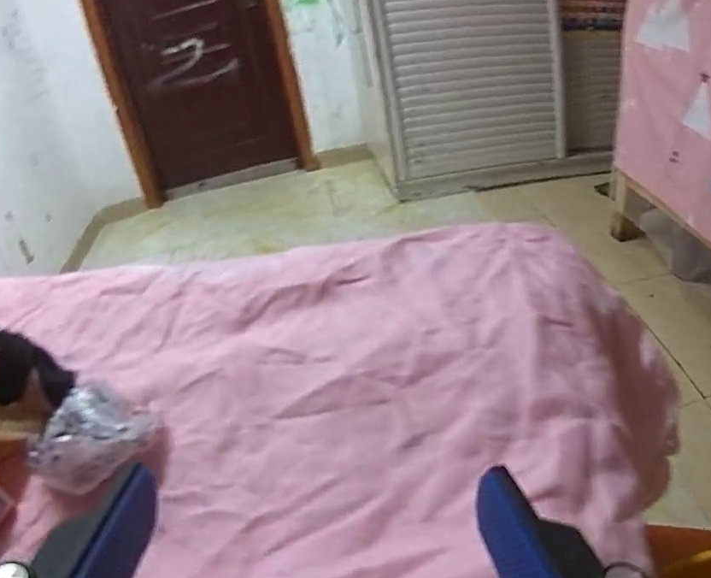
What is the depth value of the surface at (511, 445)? About 0.6ft
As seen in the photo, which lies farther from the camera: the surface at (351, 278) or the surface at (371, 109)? The surface at (371, 109)
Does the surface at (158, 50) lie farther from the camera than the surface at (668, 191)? Yes
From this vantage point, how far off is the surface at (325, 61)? About 7.8ft
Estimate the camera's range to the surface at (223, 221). About 7.5ft
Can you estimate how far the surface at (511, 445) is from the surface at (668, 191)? About 4.8ft
